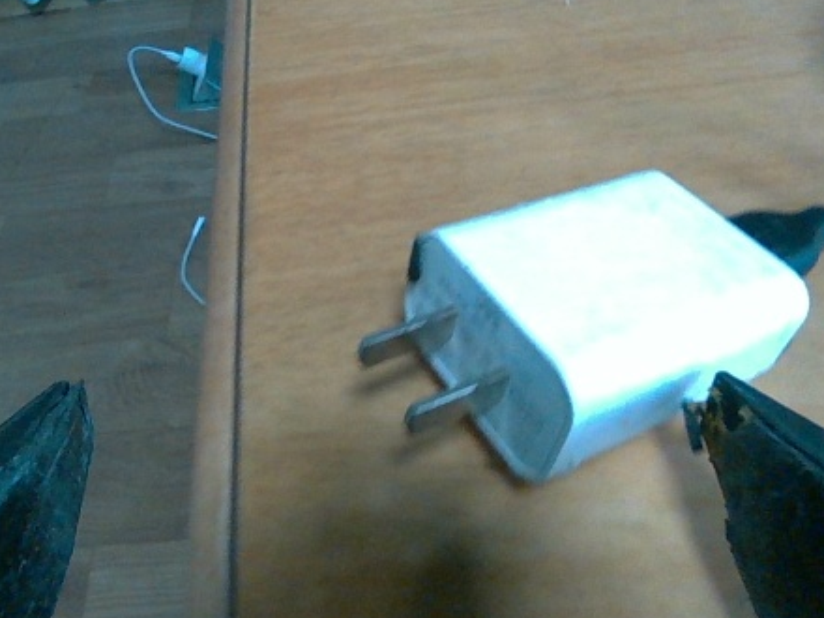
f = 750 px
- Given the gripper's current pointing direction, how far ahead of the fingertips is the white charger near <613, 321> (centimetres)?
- 0.7 cm
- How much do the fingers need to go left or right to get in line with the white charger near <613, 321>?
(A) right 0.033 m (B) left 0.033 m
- A
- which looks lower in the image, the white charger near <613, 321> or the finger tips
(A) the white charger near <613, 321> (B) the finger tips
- B
